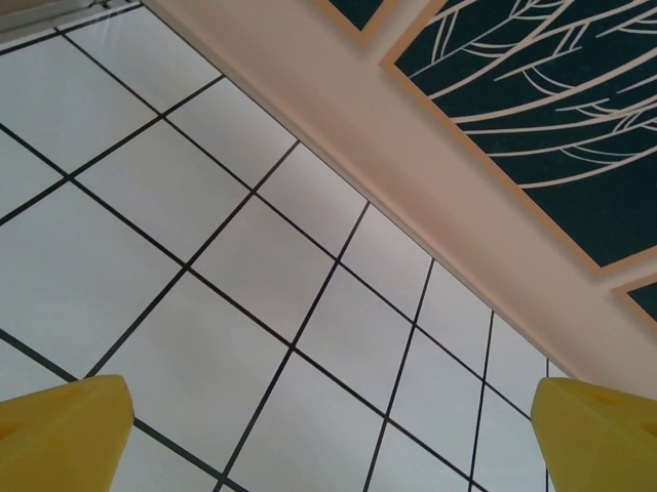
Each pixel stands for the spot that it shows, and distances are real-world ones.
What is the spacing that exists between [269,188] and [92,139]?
146mm

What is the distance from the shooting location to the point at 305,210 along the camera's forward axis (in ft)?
1.274

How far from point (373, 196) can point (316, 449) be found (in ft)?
0.889

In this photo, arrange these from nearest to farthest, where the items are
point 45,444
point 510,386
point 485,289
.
point 45,444, point 510,386, point 485,289

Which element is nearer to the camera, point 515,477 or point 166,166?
point 166,166

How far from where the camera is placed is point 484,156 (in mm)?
405

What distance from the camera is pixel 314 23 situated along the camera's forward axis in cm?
38.5

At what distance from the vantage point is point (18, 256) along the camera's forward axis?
240 mm

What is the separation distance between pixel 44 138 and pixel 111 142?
43mm

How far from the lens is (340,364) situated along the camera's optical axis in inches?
13.01

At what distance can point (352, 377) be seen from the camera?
0.331 m

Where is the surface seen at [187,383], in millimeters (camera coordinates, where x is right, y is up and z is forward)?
(-89, -87, 260)

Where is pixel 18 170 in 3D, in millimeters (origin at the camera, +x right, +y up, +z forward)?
(-201, 51, 262)

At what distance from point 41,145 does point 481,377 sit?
43.6 centimetres

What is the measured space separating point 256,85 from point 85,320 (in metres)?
0.303

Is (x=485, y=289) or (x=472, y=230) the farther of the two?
(x=485, y=289)

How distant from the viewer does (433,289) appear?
0.440 m

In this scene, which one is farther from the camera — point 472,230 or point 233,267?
point 472,230

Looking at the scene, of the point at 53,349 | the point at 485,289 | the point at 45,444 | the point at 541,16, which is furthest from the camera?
the point at 485,289

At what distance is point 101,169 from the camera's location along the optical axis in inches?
11.58

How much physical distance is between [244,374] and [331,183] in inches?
8.66

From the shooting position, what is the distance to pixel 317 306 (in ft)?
1.129

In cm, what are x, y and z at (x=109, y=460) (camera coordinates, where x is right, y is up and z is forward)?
(-4.7, -4.6, 8.6)
